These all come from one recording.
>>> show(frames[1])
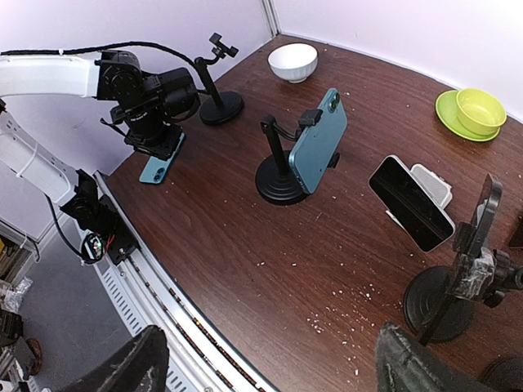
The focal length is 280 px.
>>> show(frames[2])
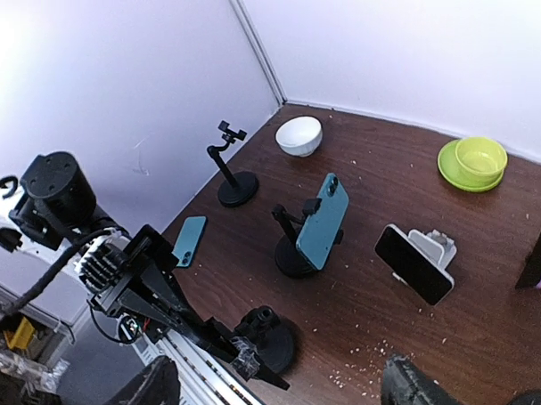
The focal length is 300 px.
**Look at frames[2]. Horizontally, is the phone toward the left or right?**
right

